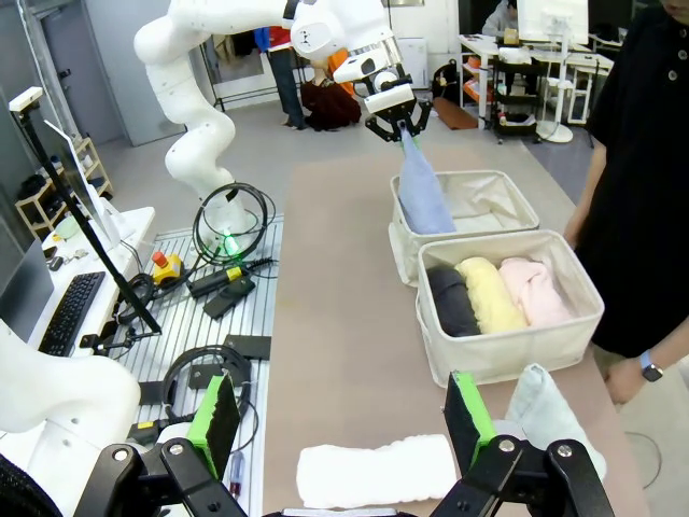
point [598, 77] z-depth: 2.72 m
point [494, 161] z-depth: 2.80 m
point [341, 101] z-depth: 3.37 m
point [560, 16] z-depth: 2.26 m
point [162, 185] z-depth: 3.10 m
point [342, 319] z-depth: 0.75 m
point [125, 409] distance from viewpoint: 0.44 m
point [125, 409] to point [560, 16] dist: 3.45 m
